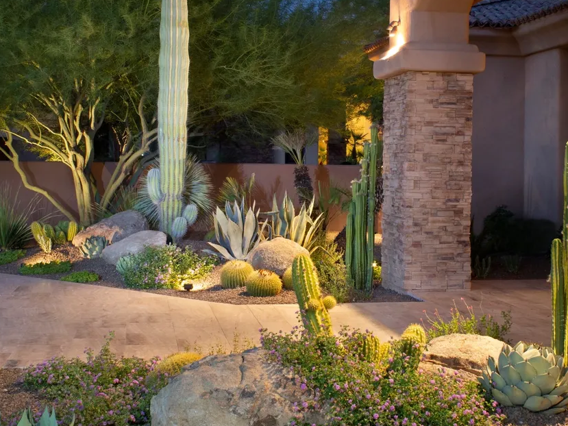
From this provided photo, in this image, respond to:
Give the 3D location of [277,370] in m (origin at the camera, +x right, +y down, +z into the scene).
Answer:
(-0.04, 0.97, 4.94)

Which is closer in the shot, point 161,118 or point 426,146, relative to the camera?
point 426,146

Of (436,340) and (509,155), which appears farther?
(509,155)

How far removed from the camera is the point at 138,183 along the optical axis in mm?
16336

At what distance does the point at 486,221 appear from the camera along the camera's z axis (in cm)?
1346

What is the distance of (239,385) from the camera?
15.7ft

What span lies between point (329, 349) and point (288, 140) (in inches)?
497

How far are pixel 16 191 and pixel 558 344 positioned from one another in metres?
14.0

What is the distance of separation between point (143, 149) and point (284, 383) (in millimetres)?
11245

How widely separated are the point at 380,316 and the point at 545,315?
183cm

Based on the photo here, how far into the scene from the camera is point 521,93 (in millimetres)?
14152

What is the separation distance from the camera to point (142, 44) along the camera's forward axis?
1388 cm

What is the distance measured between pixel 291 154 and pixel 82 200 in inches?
184

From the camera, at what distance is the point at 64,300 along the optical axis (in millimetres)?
9860

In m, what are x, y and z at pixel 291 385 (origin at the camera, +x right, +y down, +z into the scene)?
(0.05, 1.05, 4.83)

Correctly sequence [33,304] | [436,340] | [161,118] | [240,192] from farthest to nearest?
[240,192], [161,118], [33,304], [436,340]

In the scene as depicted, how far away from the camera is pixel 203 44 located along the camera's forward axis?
15.2 metres

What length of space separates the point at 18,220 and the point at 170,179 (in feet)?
9.71

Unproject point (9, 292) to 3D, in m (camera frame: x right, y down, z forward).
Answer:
(-3.48, 1.01, 10.35)

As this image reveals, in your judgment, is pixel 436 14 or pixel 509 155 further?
pixel 509 155

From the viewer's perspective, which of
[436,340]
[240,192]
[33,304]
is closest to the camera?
[436,340]

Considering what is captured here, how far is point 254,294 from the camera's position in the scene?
1017 centimetres

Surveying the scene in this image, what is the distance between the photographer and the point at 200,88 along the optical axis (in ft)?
50.0
